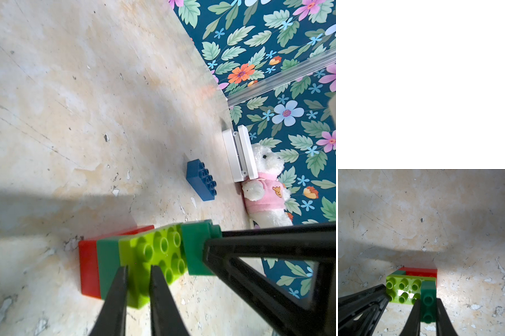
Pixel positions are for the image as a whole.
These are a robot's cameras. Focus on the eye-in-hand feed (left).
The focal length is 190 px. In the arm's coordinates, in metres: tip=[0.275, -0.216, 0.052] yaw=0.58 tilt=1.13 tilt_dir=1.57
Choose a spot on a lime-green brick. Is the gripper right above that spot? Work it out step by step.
Lime-green brick: at (160, 250)
Where the gripper would land: (140, 275)
Offset right in the picture ≈ 0.004 m
Offset up in the picture ≈ 0.010 m
Picture right, in the arm's axes = (cos(yaw), sin(yaw)) = (cos(0.58), sin(0.58)) = (0.836, 0.548)
Picture up, in the arm's axes = (-sin(yaw), cos(yaw)) = (-0.548, 0.836)
Move = offset right · picture right + offset up · picture up = 0.004 · (0.836, 0.548) + 0.010 · (-0.548, 0.836) = (-0.002, 0.011) m
New position = tip + move = (0.275, -0.216) + (-0.002, 0.011) = (0.273, -0.205) m
Distance to move = √((-0.002)² + 0.011²) = 0.011 m
Lined up (within 0.02 m)? 0.011 < 0.02, so yes
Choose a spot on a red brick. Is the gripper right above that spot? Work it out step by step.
Red brick: at (89, 268)
Where the gripper would land: (140, 275)
Offset right in the picture ≈ -0.009 m
Offset up in the picture ≈ 0.002 m
Picture right, in the arm's axes = (cos(yaw), sin(yaw)) = (cos(0.58), sin(0.58)) = (0.836, 0.548)
Picture up, in the arm's axes = (-sin(yaw), cos(yaw)) = (-0.548, 0.836)
Move = offset right · picture right + offset up · picture up = -0.009 · (0.836, 0.548) + 0.002 · (-0.548, 0.836) = (-0.009, -0.003) m
New position = tip + move = (0.275, -0.216) + (-0.009, -0.003) = (0.266, -0.219) m
Distance to move = √((-0.009)² + (-0.003)²) = 0.009 m
Lined up (within 0.02 m)? 0.009 < 0.02, so yes
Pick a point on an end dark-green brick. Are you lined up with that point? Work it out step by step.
End dark-green brick: at (194, 250)
Where the gripper would land: (140, 275)
Offset right in the picture ≈ 0.036 m
Offset up in the picture ≈ 0.011 m
Picture right, in the arm's axes = (cos(yaw), sin(yaw)) = (cos(0.58), sin(0.58)) = (0.836, 0.548)
Picture up, in the arm's axes = (-sin(yaw), cos(yaw)) = (-0.548, 0.836)
Move = offset right · picture right + offset up · picture up = 0.036 · (0.836, 0.548) + 0.011 · (-0.548, 0.836) = (0.024, 0.029) m
New position = tip + move = (0.275, -0.216) + (0.024, 0.029) = (0.299, -0.187) m
Distance to move = √(0.024² + 0.029²) = 0.038 m
Lined up (within 0.02 m)? 0.038 ≥ 0.02, so no
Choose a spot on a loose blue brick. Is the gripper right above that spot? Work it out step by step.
Loose blue brick: at (200, 180)
Where the gripper would land: (140, 275)
Offset right in the picture ≈ 0.155 m
Offset up in the picture ≈ 0.094 m
Picture right, in the arm's axes = (cos(yaw), sin(yaw)) = (cos(0.58), sin(0.58)) = (0.836, 0.548)
Picture up, in the arm's axes = (-sin(yaw), cos(yaw)) = (-0.548, 0.836)
Move = offset right · picture right + offset up · picture up = 0.155 · (0.836, 0.548) + 0.094 · (-0.548, 0.836) = (0.078, 0.164) m
New position = tip + move = (0.275, -0.216) + (0.078, 0.164) = (0.353, -0.052) m
Distance to move = √(0.078² + 0.164²) = 0.182 m
Lined up (within 0.02 m)? 0.182 ≥ 0.02, so no
